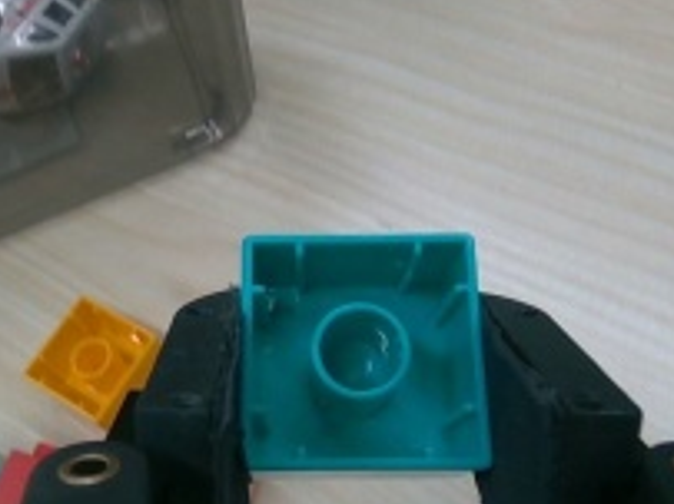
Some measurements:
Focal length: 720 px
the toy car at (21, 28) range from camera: 196 millimeters
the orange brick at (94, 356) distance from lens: 222 millimeters
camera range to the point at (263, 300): 97 millimeters
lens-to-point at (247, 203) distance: 267 millimeters
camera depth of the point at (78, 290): 255 millimeters
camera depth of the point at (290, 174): 273 millimeters
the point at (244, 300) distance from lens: 95 millimeters
